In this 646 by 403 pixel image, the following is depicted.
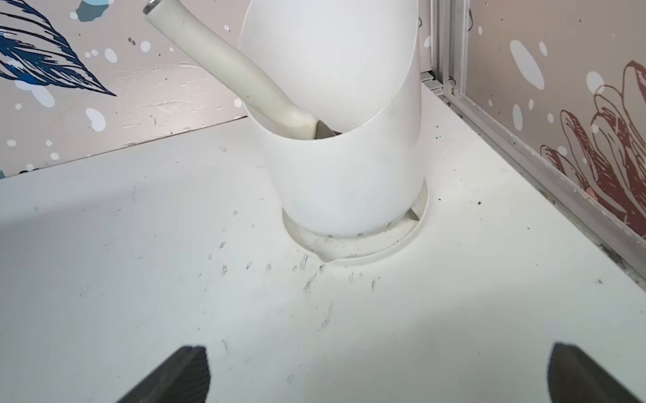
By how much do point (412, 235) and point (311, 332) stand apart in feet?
0.31

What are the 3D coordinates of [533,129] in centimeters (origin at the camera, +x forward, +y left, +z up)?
(38.3, -24.7, 7.9)

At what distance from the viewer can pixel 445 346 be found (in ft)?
0.69

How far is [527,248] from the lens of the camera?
0.802 ft

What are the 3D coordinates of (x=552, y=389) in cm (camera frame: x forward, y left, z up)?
(9.1, -6.0, -4.5)

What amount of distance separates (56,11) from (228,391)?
0.44 meters

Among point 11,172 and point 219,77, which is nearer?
point 219,77

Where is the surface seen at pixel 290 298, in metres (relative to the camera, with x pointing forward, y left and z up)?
(0.253, 0.019, -0.059)

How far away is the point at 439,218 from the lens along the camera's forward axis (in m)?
0.28

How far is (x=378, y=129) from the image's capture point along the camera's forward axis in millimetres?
202

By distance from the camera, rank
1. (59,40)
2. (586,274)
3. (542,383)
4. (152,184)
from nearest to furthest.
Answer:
(542,383)
(586,274)
(152,184)
(59,40)

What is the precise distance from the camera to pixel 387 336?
0.22 meters

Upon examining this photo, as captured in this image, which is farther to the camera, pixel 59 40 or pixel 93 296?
pixel 59 40

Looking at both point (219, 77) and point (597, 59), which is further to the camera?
point (597, 59)

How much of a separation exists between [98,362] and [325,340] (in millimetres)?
137

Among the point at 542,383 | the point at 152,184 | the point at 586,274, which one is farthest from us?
the point at 152,184

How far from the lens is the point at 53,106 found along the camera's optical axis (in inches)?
18.83

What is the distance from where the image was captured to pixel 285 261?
27.7 centimetres

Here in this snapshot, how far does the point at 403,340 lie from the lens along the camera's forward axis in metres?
0.22

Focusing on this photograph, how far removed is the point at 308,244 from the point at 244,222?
72 mm

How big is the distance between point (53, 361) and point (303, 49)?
0.778 ft

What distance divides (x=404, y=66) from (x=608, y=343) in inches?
7.48

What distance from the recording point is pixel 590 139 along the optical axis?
310 millimetres
